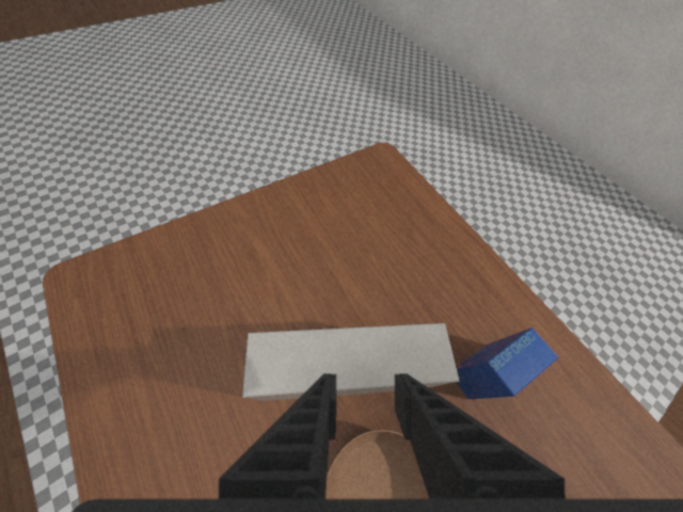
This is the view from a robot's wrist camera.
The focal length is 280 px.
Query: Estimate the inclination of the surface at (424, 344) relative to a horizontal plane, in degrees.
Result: 0
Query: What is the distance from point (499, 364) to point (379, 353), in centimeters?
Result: 9.6
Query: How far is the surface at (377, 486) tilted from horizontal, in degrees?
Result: 0
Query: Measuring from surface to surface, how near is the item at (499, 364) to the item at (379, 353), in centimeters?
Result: 3.3
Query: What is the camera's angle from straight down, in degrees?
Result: 29
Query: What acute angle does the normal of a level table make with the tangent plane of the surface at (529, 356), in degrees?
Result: 90
